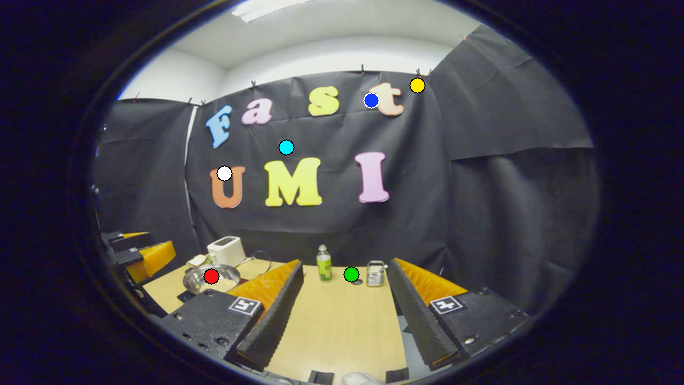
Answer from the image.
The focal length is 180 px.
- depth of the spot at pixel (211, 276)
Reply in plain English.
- About 53.9 cm from the camera.
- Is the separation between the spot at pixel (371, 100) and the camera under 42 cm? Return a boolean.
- False
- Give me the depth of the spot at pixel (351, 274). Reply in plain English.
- Looks like 75.7 cm.
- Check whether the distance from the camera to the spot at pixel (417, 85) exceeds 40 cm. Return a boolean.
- True
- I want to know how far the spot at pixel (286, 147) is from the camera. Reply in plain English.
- Looks like 95.3 cm.
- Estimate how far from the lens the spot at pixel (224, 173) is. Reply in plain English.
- The depth is 95.8 cm.
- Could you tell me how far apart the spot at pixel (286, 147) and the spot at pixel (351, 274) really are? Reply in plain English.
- 88.0 cm or so.
